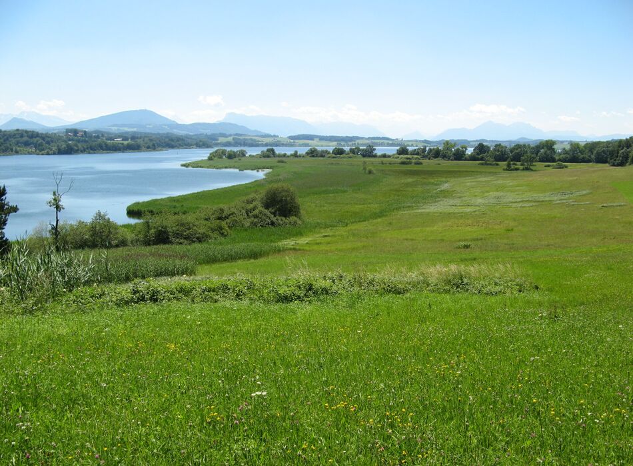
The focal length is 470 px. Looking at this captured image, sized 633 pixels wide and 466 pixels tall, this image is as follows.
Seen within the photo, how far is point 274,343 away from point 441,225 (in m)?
47.9

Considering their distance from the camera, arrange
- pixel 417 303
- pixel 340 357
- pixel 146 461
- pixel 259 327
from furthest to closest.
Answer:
pixel 417 303 > pixel 259 327 > pixel 340 357 > pixel 146 461

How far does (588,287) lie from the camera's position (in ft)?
67.3

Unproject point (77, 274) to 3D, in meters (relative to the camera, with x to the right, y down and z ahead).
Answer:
(-10.60, 1.85, 20.69)

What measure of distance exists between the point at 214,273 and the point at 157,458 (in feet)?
88.6

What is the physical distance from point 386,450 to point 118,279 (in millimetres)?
23686

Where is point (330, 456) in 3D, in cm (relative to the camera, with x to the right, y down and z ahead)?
(20, 305, 637)

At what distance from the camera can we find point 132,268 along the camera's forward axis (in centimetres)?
3056

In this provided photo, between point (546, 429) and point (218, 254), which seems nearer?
point (546, 429)

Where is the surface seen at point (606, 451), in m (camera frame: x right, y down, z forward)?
(4.04, 3.06, 6.51)

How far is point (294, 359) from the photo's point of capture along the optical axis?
10.1 meters

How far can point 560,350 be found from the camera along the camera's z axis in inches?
433

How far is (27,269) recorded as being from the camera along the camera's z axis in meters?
19.7

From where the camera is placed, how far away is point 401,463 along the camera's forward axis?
6.23m

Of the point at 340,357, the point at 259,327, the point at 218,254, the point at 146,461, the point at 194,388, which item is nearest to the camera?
the point at 146,461

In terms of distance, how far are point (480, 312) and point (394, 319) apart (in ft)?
10.9

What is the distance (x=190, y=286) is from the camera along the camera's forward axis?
65.0ft

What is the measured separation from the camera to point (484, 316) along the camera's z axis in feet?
49.2

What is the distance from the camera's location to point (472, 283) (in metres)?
21.7

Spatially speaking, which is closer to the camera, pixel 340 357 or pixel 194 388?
pixel 194 388

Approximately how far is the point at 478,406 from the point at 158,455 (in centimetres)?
506

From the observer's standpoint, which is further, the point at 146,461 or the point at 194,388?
the point at 194,388

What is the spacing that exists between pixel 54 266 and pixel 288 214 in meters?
50.2
